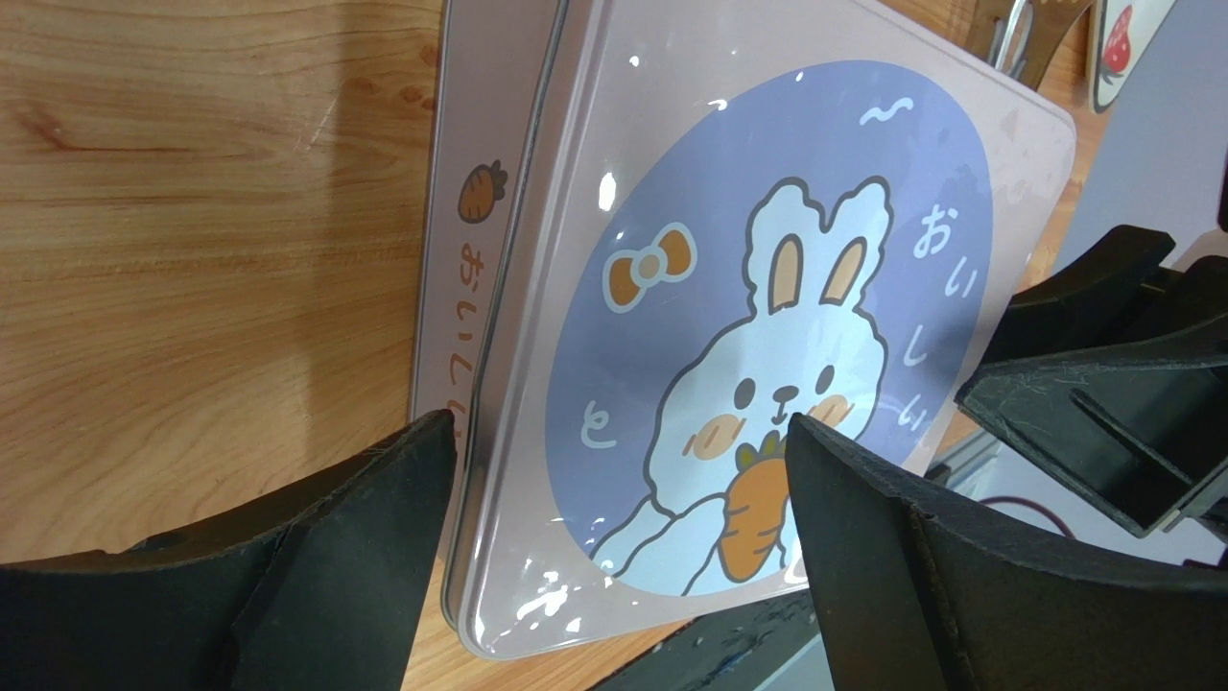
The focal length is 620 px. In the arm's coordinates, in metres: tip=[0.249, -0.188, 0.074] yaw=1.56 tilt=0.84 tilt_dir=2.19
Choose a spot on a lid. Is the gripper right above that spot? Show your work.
Lid: pixel (799, 174)
Going straight down, the gripper lands at: (619, 431)
Gap right in the picture ≈ 0.044 m
Gap up in the picture ≈ 0.057 m
Picture right, in the arm's axes = (cos(yaw), sin(yaw)) = (cos(1.56), sin(1.56)) = (0.011, 1.000)
Picture up, in the arm's axes = (-sin(yaw), cos(yaw)) = (-1.000, 0.011)
Move = gap right · picture right + gap up · picture up = 0.044 · (0.011, 1.000) + 0.057 · (-1.000, 0.011) = (-0.057, 0.045) m
New position = tip + move = (0.249, -0.188) + (-0.057, 0.045) = (0.192, -0.143) m
Length of the move = √((-0.057)² + 0.045²) = 0.073 m
Lined up (within 0.02 m)? 0.073 ≥ 0.02, so no
